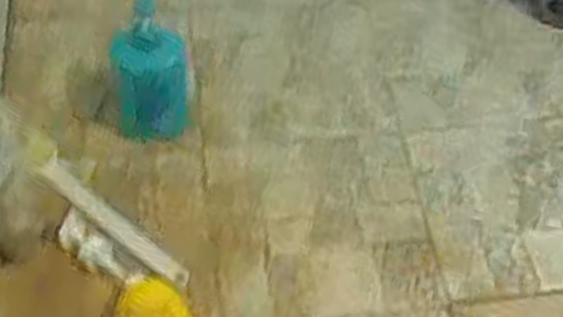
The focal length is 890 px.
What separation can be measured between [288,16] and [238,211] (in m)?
0.582

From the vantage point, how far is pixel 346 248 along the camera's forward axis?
1.246m

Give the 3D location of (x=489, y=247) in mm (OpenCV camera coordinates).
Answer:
(297, 127, 1272)

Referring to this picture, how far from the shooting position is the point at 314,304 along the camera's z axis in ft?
3.931

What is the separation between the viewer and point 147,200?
136.0 cm

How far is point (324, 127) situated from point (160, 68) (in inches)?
11.06

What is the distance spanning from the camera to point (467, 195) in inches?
52.14

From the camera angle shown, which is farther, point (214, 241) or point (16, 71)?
point (16, 71)

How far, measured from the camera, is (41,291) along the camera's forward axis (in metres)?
1.134

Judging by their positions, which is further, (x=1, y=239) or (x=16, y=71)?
(x=16, y=71)

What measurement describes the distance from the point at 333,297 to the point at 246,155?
28.6 cm

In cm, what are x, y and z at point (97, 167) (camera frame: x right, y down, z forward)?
(-27.3, 1.3, 134.7)

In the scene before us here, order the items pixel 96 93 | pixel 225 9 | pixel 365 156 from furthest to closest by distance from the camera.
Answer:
1. pixel 225 9
2. pixel 96 93
3. pixel 365 156

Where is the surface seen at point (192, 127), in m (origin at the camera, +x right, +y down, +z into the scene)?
(-0.140, -0.049, 1.414)

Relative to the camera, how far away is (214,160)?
4.569 ft

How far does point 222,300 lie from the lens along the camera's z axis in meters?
1.207

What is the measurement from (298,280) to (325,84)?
347 mm

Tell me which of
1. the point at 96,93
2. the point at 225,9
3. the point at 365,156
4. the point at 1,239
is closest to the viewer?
the point at 1,239

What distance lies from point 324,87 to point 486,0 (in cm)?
42.2

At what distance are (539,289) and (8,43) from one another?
40.84 inches

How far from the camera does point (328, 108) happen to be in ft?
4.668

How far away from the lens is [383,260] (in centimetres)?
124.8
